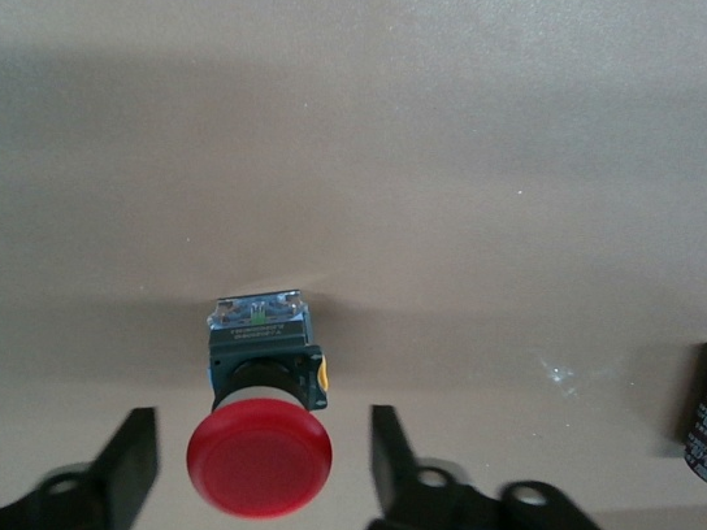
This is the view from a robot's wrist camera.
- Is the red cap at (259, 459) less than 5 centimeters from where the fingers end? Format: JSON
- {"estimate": true}
